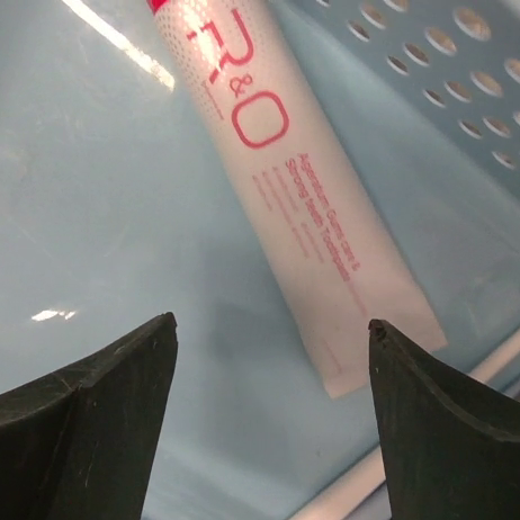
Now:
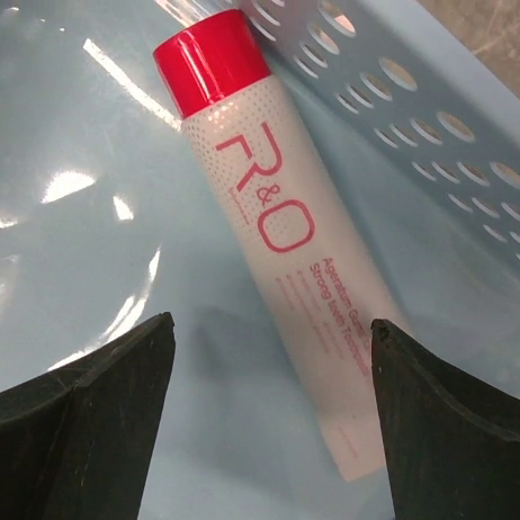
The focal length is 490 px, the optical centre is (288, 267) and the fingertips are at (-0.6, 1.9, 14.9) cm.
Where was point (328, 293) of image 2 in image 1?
[305, 192]
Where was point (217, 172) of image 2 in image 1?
[190, 65]
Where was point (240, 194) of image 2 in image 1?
[213, 86]
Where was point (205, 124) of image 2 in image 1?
[175, 11]
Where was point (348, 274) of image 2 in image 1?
[326, 175]
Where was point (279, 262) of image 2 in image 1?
[255, 159]
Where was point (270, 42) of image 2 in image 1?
out of view
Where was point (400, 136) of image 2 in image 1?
[376, 25]
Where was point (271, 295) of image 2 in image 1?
[249, 197]
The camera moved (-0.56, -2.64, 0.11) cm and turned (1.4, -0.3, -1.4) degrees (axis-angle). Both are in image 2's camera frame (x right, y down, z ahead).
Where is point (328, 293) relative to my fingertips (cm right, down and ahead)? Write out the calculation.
Same point in image 1: (305, 192)
Lens distortion: small
Without the rotation = (305, 192) rotated by (-1.4, 0.3, 1.4) degrees = (309, 205)
Parallax in y = 205 - 293 = -88 px
Pixels from centre = 205 - 267 = -62 px
Depth = (focal length × move down - pixels from centre × move ahead) / parallax = (490 × (-2.64) - (-62) × 0.11) / (-88) = (-1293.6 - (-6.82)) / (-88) = -1286.78 / (-88) = 14.6 cm
Right of the camera = (x - centre x) × depth / focal length = (328 - 288) × 14.6 / 490 = 1.2 cm
Down from the camera = (y - centre y) × depth / focal length = (293 - 267) × 14.6 / 490 = 0.8 cm
From the fingertips = (right, down, depth) - fingertips = (1.2, 0.8, 14.6) - (-0.6, 1.9, 14.9) = (1.8, -1.1, -0.3) cm
Would the fingertips close on that exact spot? maybe
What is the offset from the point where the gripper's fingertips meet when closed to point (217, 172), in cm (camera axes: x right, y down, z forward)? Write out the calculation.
Same point in image 1: (190, 65)
Lens distortion: small
Without the rotation = (190, 65) rotated by (-1.4, 0.3, 1.4) degrees = (198, 77)
Parallax in y = 77 - 172 = -95 px
Pixels from centre = 77 - 267 = -190 px
Depth = (focal length × move down - pixels from centre × move ahead) / parallax = (490 × (-2.64) - (-190) × 0.11) / (-95) = (-1293.6 - (-20.9)) / (-95) = -1272.7 / (-95) = 13.4 cm
Right of the camera = (x - centre x) × depth / focal length = (217 - 288) × 13.4 / 490 = -1.9 cm
Down from the camera = (y - centre y) × depth / focal length = (172 - 267) × 13.4 / 490 = -2.6 cm
From the fingertips = (right, down, depth) - fingertips = (-1.9, -2.6, 13.4) - (-0.6, 1.9, 14.9) = (-1.3, -4.5, -1.5) cm
Would the fingertips close on that exact spot? no
